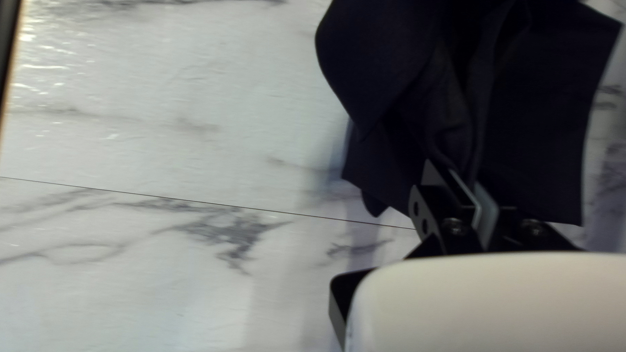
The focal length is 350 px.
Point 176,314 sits 26.0 cm from the camera.
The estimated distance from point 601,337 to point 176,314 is 26.1 cm.
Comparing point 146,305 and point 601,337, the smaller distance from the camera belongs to point 601,337.
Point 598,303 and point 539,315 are 1.3 cm apart.
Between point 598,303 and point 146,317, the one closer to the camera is point 598,303.
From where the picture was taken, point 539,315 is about 6.8 cm away.
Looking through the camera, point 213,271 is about 26.8 cm away.
